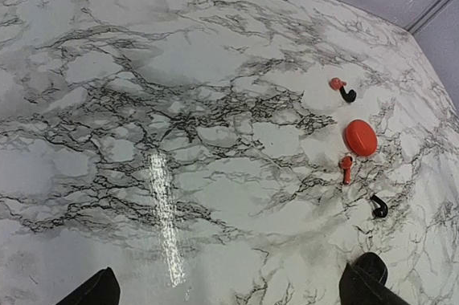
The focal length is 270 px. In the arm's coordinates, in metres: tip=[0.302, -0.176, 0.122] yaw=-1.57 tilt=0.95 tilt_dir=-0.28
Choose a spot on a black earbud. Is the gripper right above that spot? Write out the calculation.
Black earbud: at (379, 213)
Spot straight below the gripper: (176, 279)
Offset right in the image ≈ 0.232 m
Offset up in the image ≈ 0.060 m
Image right, in the arm's axes = (cos(yaw), sin(yaw)) = (cos(-1.57), sin(-1.57)) = (0.001, -1.000)
Image up, in the arm's axes = (-sin(yaw), cos(yaw)) = (1.000, 0.001)
Move = offset right * image right + offset up * image up = 0.232 * (0.001, -1.000) + 0.060 * (1.000, 0.001) = (0.060, -0.232) m
New position = tip + move = (0.302, -0.176) + (0.060, -0.232) = (0.362, -0.408) m
Length of the move = sqrt(0.060^2 + (-0.232)^2) = 0.240 m
Lined up (within 0.02 m)? 0.240 >= 0.02, so no
